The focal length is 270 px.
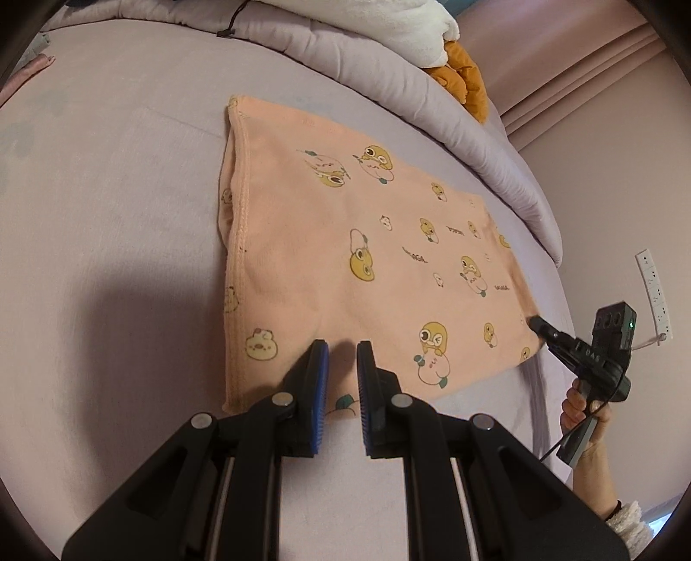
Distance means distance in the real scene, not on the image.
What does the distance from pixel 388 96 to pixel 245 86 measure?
214 mm

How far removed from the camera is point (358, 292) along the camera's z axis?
14.7 centimetres

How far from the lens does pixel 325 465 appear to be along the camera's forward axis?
113 millimetres

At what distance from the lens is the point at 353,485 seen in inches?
4.50

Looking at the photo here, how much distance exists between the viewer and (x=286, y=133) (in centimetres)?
17.1

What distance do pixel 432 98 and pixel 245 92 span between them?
0.940 ft

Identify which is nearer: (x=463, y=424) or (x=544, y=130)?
(x=463, y=424)

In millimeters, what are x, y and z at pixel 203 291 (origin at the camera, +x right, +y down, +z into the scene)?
(-67, 5, 114)

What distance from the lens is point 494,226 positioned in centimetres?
32.1

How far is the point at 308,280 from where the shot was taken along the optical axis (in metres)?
0.129

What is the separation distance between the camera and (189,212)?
12.1 cm

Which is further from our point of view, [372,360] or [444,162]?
[444,162]

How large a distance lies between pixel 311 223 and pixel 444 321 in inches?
4.59

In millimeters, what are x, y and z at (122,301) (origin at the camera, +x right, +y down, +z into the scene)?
(-99, 9, 88)

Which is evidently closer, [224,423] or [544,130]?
[224,423]

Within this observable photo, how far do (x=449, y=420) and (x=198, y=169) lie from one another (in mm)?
176

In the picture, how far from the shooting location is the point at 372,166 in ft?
0.701

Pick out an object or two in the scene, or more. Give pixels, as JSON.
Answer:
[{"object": "fuzzy cream sleeve cuff", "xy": [628, 524]}]
